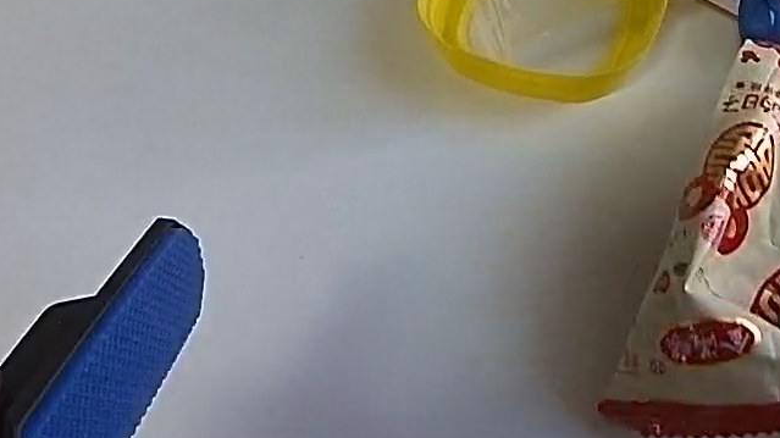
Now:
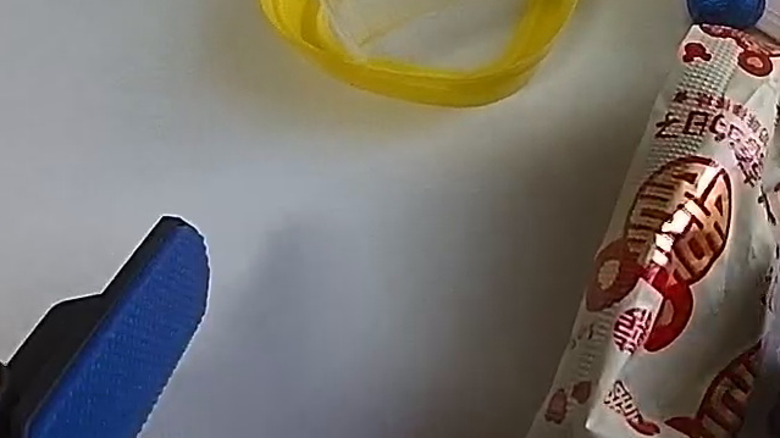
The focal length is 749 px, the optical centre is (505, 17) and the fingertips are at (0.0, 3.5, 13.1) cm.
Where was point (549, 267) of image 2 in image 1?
[639, 216]
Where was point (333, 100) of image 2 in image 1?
[467, 97]
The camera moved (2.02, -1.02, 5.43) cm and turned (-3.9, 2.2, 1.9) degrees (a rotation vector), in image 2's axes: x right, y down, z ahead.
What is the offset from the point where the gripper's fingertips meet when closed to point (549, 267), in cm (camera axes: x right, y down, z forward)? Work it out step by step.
Same point in image 1: (639, 216)
Lens distortion: small
Corrected for the turn = (639, 216) rotated by (3.9, -2.2, -1.9) degrees = (613, 157)
Shift in y = 157 - 267 = -110 px
Pixels from centre = 157 - 17 = 140 px
Depth = (focal length × move down - pixels from centre × move ahead) / shift = (749 × (-1.02) - 140 × 5.43) / (-110) = (-763.98 - 760.2) / (-110) = -1524.18 / (-110) = 13.9 cm
Right of the camera ≈ 0.8 cm
Down from the camera ≈ 4.8 cm
Offset = (right, down, depth) - fingertips = (0.8, 4.8, 13.9) - (0.0, 3.5, 13.1) = (0.8, 1.3, 0.8) cm
Between the fingers? maybe
